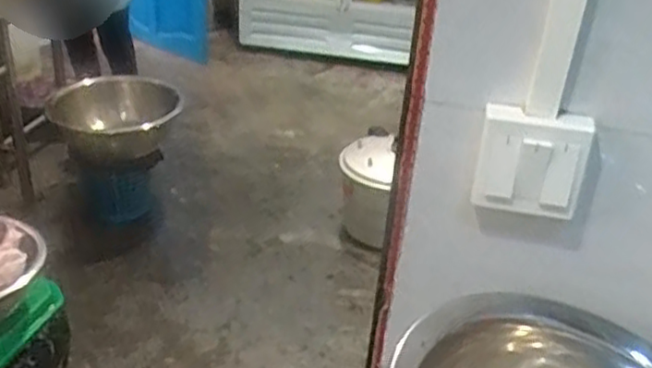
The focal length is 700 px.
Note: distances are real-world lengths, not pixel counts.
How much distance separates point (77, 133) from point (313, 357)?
1.06m

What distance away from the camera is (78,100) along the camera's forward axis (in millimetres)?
2266

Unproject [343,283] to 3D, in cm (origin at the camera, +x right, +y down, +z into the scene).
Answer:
(5.6, 32.3, 227.2)

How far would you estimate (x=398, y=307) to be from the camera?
68.7cm

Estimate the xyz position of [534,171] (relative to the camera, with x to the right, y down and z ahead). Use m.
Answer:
(0.168, -0.010, 0.564)

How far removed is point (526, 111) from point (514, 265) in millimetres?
155

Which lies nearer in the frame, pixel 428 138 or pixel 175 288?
pixel 428 138

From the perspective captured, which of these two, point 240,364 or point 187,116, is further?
point 187,116

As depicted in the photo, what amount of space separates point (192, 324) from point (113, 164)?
656 millimetres

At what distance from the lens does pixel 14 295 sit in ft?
4.26

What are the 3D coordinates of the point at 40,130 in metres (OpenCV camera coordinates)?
(-0.970, -0.180, 2.372)

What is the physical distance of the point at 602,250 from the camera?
2.017ft

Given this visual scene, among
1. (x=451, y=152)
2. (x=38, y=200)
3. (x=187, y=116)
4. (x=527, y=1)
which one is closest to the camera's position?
(x=527, y=1)

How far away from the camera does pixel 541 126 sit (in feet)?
1.80

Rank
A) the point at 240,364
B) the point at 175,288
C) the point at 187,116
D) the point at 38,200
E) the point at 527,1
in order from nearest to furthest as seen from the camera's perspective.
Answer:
the point at 527,1 → the point at 240,364 → the point at 175,288 → the point at 38,200 → the point at 187,116

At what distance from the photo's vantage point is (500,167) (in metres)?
0.57

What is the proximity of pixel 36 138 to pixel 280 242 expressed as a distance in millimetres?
905

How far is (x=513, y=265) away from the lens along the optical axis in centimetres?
64.0

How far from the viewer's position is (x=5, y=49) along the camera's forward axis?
2057mm

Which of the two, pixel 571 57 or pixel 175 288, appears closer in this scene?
pixel 571 57

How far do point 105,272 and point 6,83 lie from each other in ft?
2.24

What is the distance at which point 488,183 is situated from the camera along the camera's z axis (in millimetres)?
579

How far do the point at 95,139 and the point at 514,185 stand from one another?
1961 mm
